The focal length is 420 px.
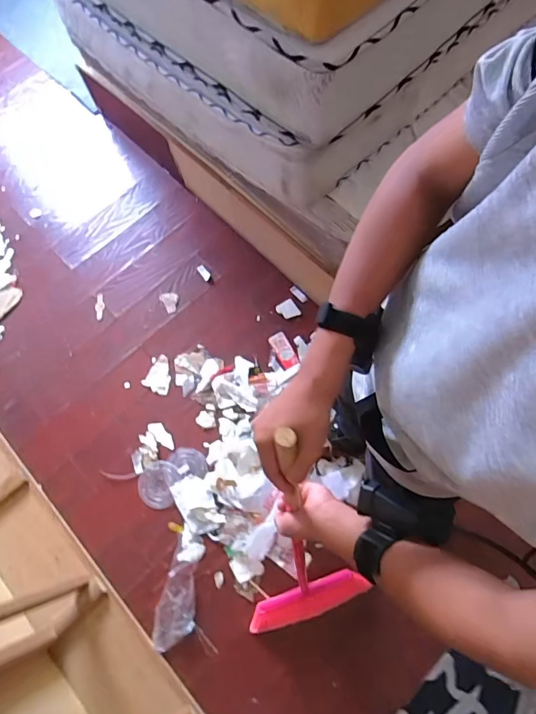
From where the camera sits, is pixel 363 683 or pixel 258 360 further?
pixel 258 360

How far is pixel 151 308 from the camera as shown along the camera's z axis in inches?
59.74

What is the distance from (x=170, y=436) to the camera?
4.451 feet

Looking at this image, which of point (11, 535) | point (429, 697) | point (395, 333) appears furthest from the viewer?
point (11, 535)

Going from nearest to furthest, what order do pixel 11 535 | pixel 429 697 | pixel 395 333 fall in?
pixel 395 333
pixel 429 697
pixel 11 535

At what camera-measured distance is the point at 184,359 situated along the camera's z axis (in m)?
1.45

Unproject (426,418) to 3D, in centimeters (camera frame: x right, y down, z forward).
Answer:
(13.4, 5.2, 35.4)

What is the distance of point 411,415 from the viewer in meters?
0.38

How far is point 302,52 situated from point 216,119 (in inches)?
14.79

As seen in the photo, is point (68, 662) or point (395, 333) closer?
point (395, 333)

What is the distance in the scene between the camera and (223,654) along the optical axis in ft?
3.80

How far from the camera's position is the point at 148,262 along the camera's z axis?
1.60m

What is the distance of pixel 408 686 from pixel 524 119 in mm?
1317

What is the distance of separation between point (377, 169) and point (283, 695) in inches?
57.07

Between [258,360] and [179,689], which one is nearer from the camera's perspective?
[179,689]

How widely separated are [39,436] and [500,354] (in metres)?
1.46

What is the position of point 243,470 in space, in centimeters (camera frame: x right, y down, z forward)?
(-7.5, 34.4, 127.4)

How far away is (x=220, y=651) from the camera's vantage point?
1157 mm

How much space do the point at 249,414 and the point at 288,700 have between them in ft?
2.51

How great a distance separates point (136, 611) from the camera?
46.30 inches

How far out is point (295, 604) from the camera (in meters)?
1.13

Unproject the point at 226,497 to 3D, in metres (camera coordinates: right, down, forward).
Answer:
(-0.125, 0.424, 1.270)

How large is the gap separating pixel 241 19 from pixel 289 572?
1.34 meters
